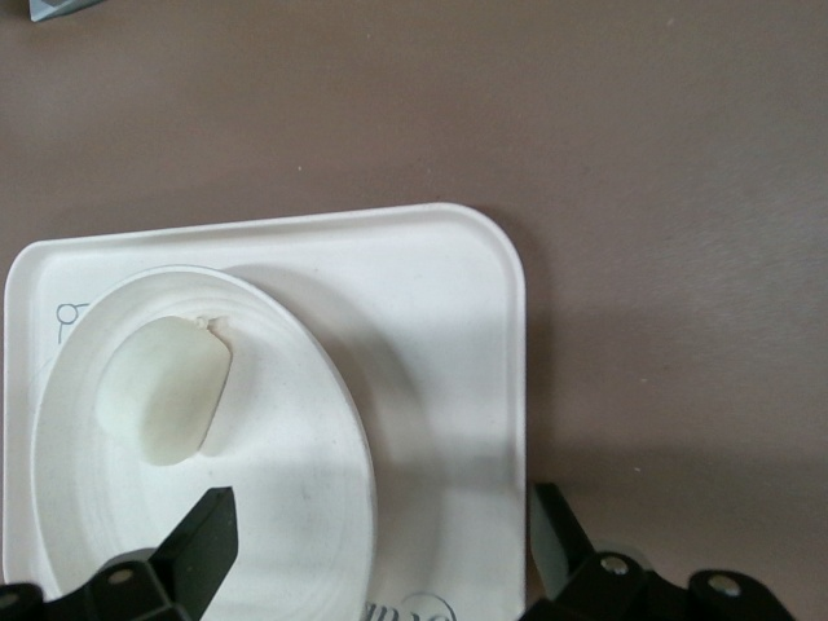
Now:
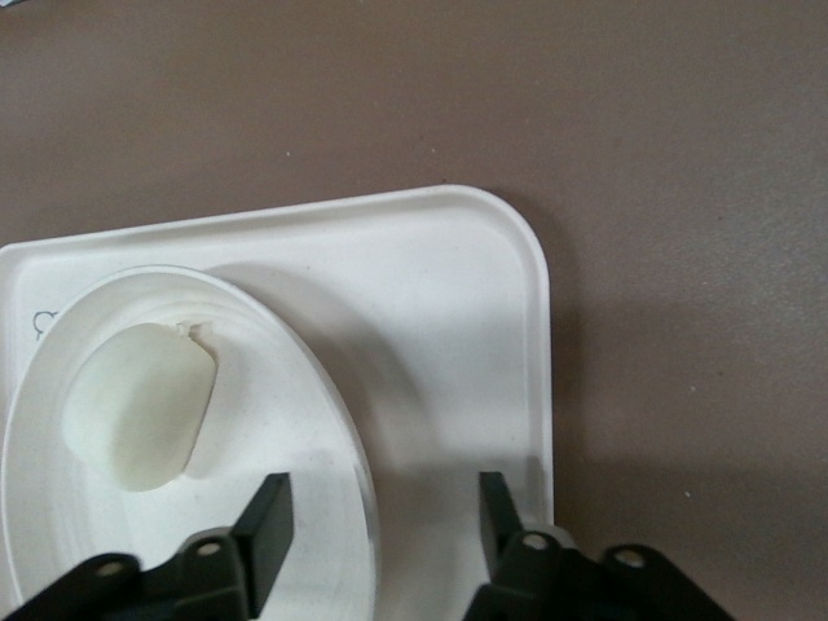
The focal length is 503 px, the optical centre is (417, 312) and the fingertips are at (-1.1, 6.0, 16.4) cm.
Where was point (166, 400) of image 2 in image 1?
[188, 385]
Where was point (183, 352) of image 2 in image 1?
[202, 343]
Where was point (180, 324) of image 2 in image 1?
[199, 317]
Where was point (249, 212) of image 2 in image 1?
[264, 220]
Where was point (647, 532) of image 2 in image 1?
[603, 501]
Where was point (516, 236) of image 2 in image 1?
[499, 248]
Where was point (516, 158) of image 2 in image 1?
[501, 181]
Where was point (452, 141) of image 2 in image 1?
[445, 164]
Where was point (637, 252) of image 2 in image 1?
[600, 265]
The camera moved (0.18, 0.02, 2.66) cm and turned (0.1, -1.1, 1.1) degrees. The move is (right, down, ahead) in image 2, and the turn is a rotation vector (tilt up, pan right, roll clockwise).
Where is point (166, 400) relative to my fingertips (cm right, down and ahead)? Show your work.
Match in image 1: (188, 385)
Lens distortion: small
Corrected for the turn = (188, 385) rotated by (-0.1, 1.1, -1.1) degrees = (201, 390)
Parallax in x = 201 - 166 = 35 px
Pixels from centre = 201 - 417 = -216 px
Depth = (focal length × move right - pixels from centre × move ahead) / parallax = (503 × 0.18 - (-216) × 2.66) / 35 = (90.54 - (-574.56)) / 35 = 665.1 / 35 = 19.0 cm
Right of the camera = (x - centre x) × depth / focal length = (166 - 417) × 19.0 / 503 = -9.5 cm
Down from the camera = (y - centre y) × depth / focal length = (400 - 312) × 19.0 / 503 = 3.3 cm
From the fingertips = (right, down, depth) - fingertips = (-9.5, 3.3, 19.0) - (-1.1, 6.0, 16.4) = (-8.4, -2.7, 2.6) cm
If I closed now, would that point be between the fingertips? no
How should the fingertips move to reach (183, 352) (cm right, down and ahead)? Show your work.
Match in image 1: (202, 343)
Lens distortion: small
Corrected for the turn = (202, 343) rotated by (-0.1, 1.1, -1.1) degrees = (214, 348)
Parallax in x = 214 - 183 = 31 px
Pixels from centre = 214 - 417 = -203 px
Depth = (focal length × move right - pixels from centre × move ahead) / parallax = (503 × 0.18 - (-203) × 2.66) / 31 = (90.54 - (-539.98)) / 31 = 630.52 / 31 = 20.3 cm
Right of the camera = (x - centre x) × depth / focal length = (183 - 417) × 20.3 / 503 = -9.4 cm
Down from the camera = (y - centre y) × depth / focal length = (352 - 312) × 20.3 / 503 = 1.6 cm
From the fingertips = (right, down, depth) - fingertips = (-9.4, 1.6, 20.3) - (-1.1, 6.0, 16.4) = (-8.3, -4.4, 3.9) cm
If I closed now, would that point be between the fingertips? no
